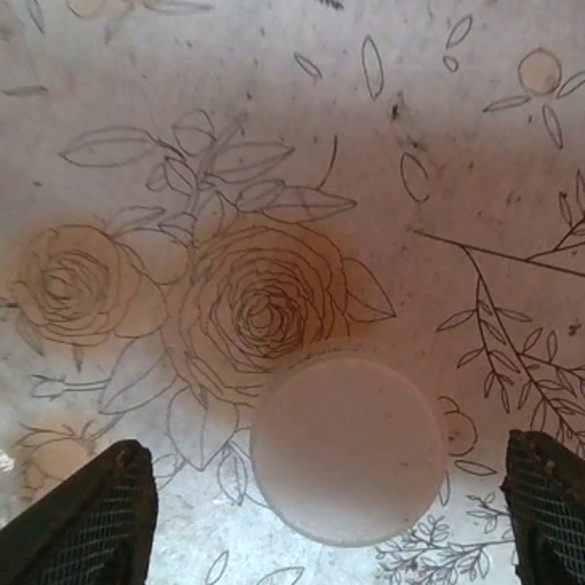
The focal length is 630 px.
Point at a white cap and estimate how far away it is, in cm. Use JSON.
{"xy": [348, 486], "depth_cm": 12.2}
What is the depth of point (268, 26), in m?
0.132
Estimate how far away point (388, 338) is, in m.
0.132
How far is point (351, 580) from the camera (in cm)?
13.3
